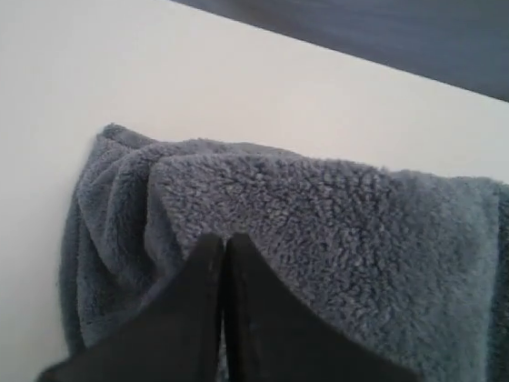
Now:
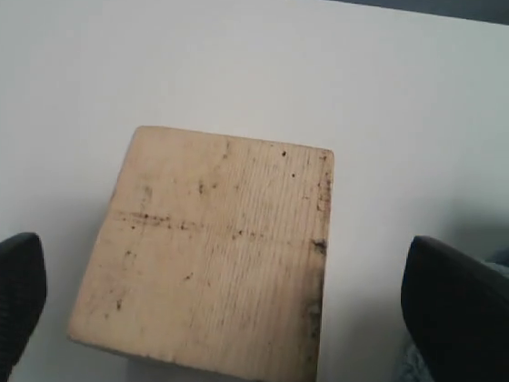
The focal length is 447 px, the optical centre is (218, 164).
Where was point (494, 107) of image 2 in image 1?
out of view
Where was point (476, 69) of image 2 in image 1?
out of view
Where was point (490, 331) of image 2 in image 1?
on the gripper
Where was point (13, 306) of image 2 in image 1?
on the gripper
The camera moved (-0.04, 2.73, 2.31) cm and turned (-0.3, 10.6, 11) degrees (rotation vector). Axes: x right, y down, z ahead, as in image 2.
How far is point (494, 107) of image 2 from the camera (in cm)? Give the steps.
Match in image 1: out of view, so can't triangulate
Depth by eye ≈ 24.7 cm
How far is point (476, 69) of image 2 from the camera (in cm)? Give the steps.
Match in image 1: out of view, so can't triangulate
Depth by eye ≈ 25.9 cm
